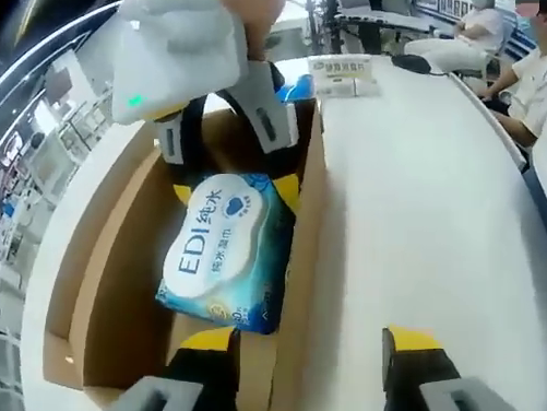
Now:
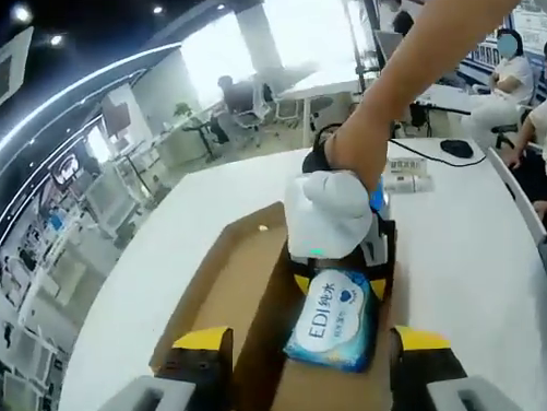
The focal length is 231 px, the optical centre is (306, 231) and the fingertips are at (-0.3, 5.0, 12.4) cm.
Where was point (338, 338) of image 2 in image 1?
[217, 272]
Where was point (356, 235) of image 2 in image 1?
[210, 68]
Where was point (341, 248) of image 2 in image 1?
[172, 81]
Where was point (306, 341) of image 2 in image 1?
[175, 281]
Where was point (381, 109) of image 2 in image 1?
out of view
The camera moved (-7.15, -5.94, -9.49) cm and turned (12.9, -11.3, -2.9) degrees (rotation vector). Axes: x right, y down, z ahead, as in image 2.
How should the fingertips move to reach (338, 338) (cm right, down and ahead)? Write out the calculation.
In image 1: (217, 272)
Lens distortion: too large to triangulate
Depth by eye ≈ 24.2 cm
Right of the camera ≈ 3.6 cm
Down from the camera ≈ 12.1 cm
From the fingertips = (right, down, depth) − fingertips = (3.6, 12.1, 24.2) − (-0.3, 5.0, 12.4) = (3.9, 7.1, 11.8) cm
Would the fingertips close on that exact spot? no
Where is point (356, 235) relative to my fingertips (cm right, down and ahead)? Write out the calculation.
In image 1: (210, 68)
Lens distortion: too large to triangulate
Depth by eye ≈ 19.2 cm
Right of the camera = (x − centre x) × depth / focal length = (356 − 306) × 19.2 / 231 = 4.2 cm
Down from the camera = (y − centre y) × depth / focal length = (235 − 231) × 19.2 / 231 = 0.3 cm
From the fingertips = (right, down, depth) − fingertips = (4.2, 0.3, 19.2) − (-0.3, 5.0, 12.4) = (4.5, -4.7, 6.8) cm
Would the fingertips close on that exact spot? no
